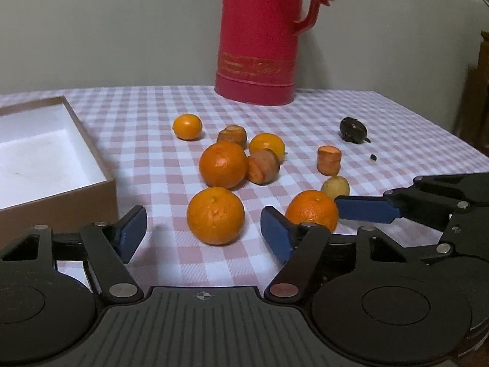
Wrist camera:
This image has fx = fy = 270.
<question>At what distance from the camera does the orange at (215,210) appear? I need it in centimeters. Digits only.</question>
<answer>16.6</answer>
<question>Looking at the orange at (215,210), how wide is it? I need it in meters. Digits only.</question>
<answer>0.038</answer>
